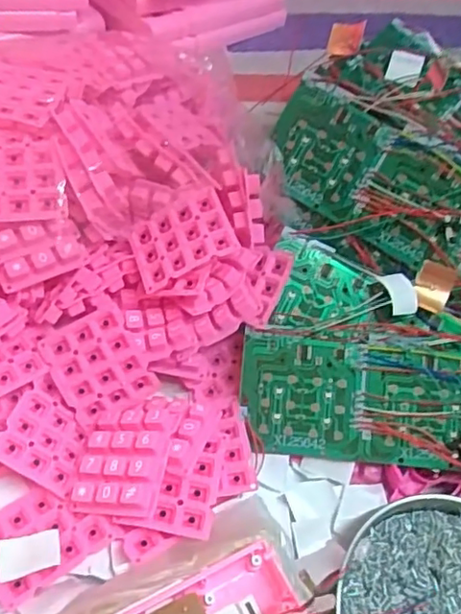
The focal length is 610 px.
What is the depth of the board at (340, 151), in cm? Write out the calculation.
Endpoints: (344, 96), (297, 204)
Physical size: about 7.7 cm
Size in pixels = sqrt((344 - 297)^2 + (204 - 96)^2) = 118 px
Distance from the camera = focal length * physical size / size in pixels = 610 * 7.7 / 118 = 39.8 cm
